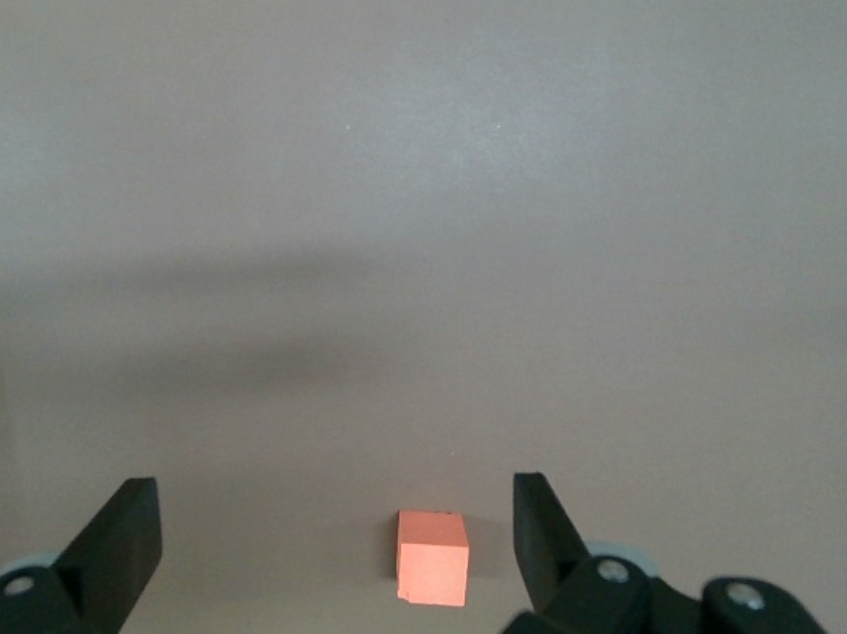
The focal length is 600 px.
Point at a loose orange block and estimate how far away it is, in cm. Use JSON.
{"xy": [432, 558], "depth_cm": 54.3}
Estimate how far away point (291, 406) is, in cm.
58.0
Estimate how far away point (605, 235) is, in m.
0.558
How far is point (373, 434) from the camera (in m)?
0.584
